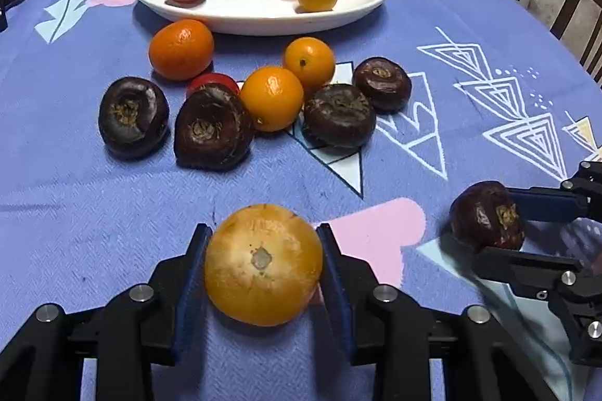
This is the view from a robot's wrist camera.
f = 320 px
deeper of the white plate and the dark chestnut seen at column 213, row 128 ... the white plate
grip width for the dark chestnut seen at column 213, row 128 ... 4 cm
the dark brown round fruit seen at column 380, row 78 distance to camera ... 19 cm
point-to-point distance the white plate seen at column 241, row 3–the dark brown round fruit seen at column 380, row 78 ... 15 cm
